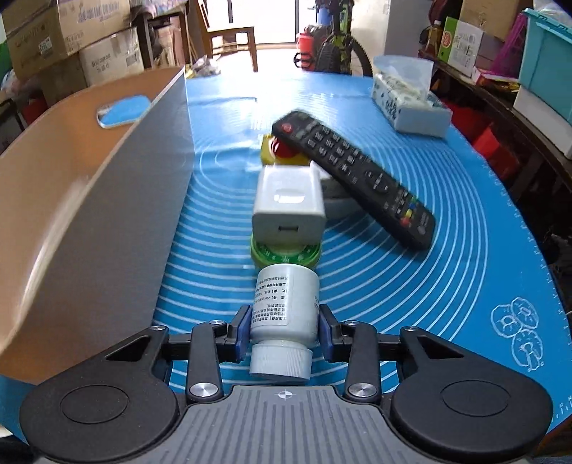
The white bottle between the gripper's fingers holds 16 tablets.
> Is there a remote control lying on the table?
Yes, there is.
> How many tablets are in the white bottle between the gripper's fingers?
16 tablets
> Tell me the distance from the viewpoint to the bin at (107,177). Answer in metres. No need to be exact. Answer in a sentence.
From the viewpoint of this photo, the bin at (107,177) is 0.11 metres away.
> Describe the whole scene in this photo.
A black gripper holds a white bottle with a printed label over a table covered by a blue cloth with pale curved lines. A remote control and some small items lie beyond the bottle, and a large open box stands on the left. The background is a cluttered room with cardboard boxes, a wooden chair and a bicycle.
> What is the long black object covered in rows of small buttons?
It is a remote control.
